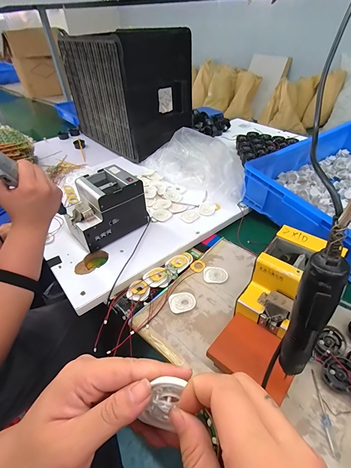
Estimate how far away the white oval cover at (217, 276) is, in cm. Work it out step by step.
Endpoints: (202, 275), (228, 275)
Physical span ≈ 6.2 cm
Span in pixels = 228 - 202 = 26 px
Focal length ≈ 260 px
Distance = focal length · physical span / span in pixels = 260 · 6.2 / 26 = 62.0 cm
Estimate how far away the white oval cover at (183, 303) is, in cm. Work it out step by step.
Endpoints: (168, 303), (196, 303)
Physical span ≈ 6.2 cm
Span in pixels = 196 - 168 = 28 px
Distance = focal length · physical span / span in pixels = 260 · 6.2 / 28 = 57.6 cm
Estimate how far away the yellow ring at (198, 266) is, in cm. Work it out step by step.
Endpoints: (193, 271), (203, 261)
Physical span ≈ 3.6 cm
Span in pixels = √((203 - 193)² + (271 - 261)²) = 14 px
Distance = focal length · physical span / span in pixels = 260 · 3.6 / 14 = 66.9 cm
